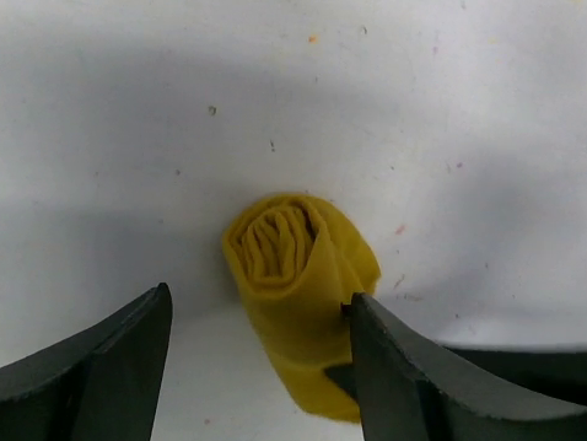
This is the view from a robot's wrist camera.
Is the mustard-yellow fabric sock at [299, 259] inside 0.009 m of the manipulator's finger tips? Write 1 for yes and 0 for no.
0
